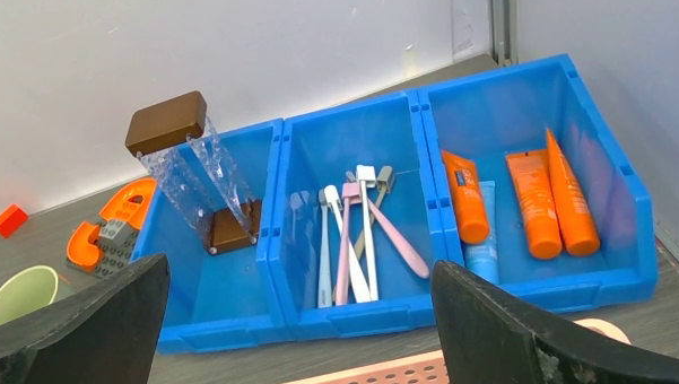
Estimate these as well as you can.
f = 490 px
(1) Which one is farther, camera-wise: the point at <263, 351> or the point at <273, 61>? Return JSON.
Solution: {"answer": "point at <273, 61>"}
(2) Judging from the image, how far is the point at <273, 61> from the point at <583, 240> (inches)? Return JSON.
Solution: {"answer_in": 18.6}
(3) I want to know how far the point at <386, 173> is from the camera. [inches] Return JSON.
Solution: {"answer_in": 23.2}
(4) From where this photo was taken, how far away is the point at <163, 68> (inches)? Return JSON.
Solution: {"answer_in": 27.1}
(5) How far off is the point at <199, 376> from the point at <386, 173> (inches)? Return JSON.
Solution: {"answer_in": 12.2}
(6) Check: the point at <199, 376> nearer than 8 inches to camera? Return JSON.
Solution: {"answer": false}
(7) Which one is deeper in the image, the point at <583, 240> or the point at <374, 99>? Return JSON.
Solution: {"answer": "point at <374, 99>"}
